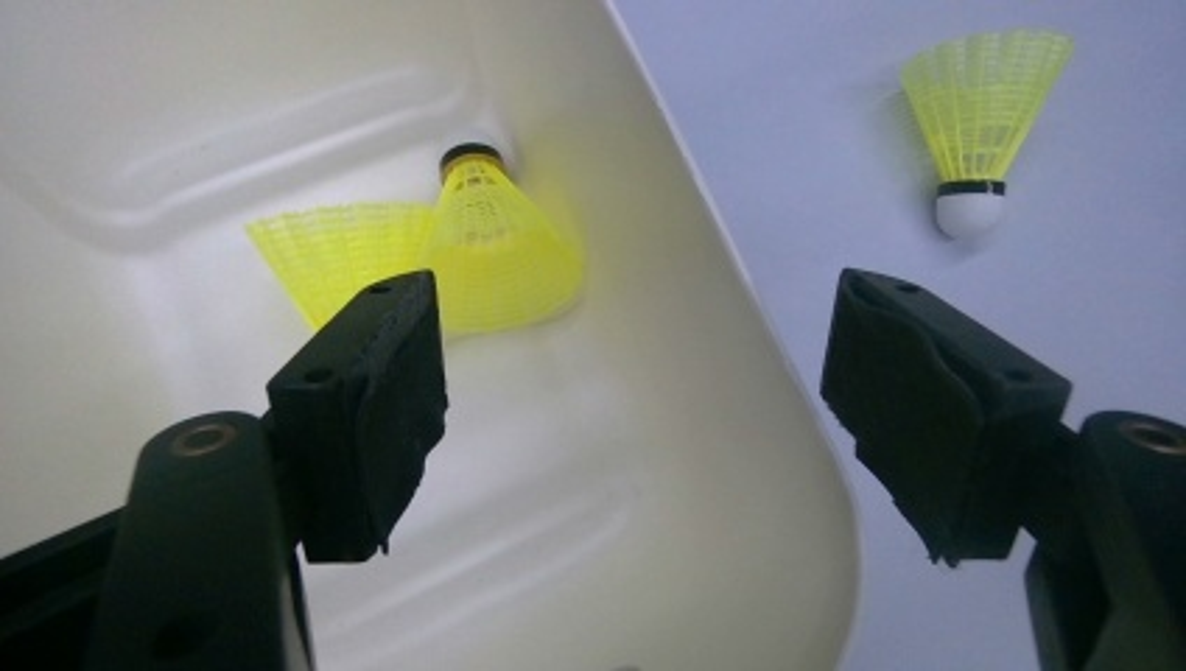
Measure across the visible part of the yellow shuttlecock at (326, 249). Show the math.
True size ≈ 4.9 cm
Edge pixels: (279, 279), (401, 204)
Size in the image = √((401 - 279)² + (279 - 204)²) = 143 px
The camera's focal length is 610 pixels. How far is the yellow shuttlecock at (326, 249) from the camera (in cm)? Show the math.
Distance = focal length · true size / size in the image = 610 · 4.9 / 143 = 20.9 cm
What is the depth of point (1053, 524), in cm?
7.1
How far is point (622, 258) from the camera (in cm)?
26.5
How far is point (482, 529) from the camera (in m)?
0.234
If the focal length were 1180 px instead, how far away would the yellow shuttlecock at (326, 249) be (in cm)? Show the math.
Distance = focal length · true size / size in the image = 1180 · 4.9 / 143 = 40.4 cm
